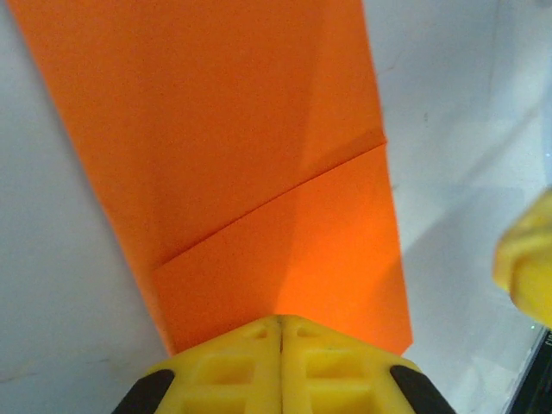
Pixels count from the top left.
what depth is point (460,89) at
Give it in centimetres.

16.1 centimetres

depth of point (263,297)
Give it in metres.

0.101 metres

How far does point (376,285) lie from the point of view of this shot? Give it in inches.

5.3 inches

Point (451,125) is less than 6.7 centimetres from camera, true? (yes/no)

no

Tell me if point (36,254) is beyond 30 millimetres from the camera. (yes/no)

yes

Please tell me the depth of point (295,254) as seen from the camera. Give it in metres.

0.107 metres

